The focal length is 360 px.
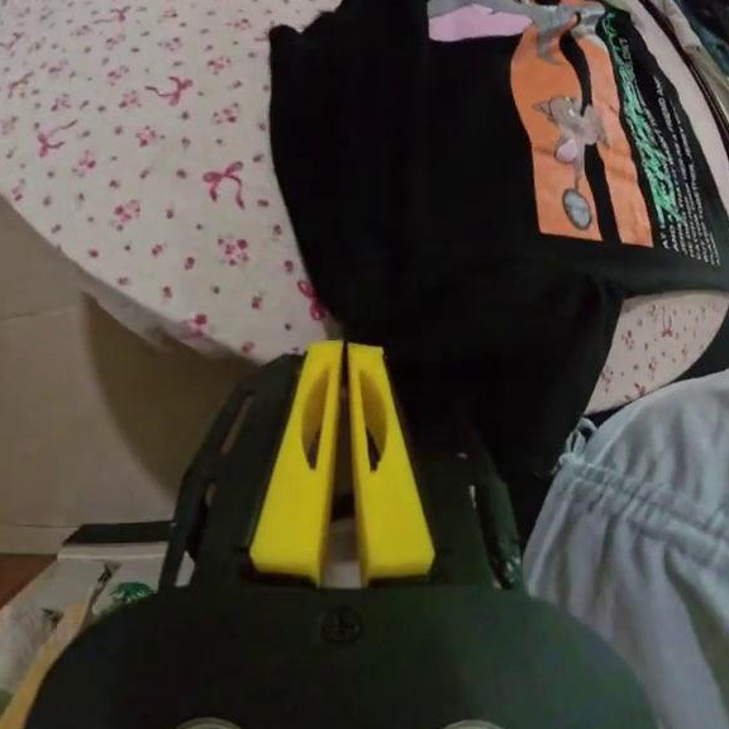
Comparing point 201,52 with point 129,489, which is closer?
point 201,52

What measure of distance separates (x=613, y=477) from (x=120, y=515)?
1.310 metres

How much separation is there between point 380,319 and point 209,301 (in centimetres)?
10.8

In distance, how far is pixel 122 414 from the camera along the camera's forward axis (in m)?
0.976

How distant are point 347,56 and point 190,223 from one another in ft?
0.596

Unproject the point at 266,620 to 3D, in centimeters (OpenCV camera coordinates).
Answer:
(-1.5, 4.1, 4.7)

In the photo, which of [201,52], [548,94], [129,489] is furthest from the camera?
[129,489]

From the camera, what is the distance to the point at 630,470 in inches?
8.47

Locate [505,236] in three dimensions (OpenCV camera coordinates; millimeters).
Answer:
(108, -97, 250)

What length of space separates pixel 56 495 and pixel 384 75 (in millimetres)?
1427

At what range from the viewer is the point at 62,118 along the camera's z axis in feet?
0.574

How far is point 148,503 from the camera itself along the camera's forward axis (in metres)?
0.997

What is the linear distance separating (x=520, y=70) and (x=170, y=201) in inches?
13.56

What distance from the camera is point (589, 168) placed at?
0.960 feet

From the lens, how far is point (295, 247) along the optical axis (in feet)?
0.729

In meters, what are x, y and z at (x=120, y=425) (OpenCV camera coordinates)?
(-0.779, 0.203, 0.974)

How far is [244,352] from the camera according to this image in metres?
0.213

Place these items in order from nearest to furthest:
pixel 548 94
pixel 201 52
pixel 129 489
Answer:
pixel 201 52, pixel 548 94, pixel 129 489

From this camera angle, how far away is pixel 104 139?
7.35 inches

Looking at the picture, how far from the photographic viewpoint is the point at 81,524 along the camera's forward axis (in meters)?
0.912

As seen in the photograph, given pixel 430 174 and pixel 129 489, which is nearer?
pixel 430 174

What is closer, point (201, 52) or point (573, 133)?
point (201, 52)

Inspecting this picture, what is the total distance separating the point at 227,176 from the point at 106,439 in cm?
111.6
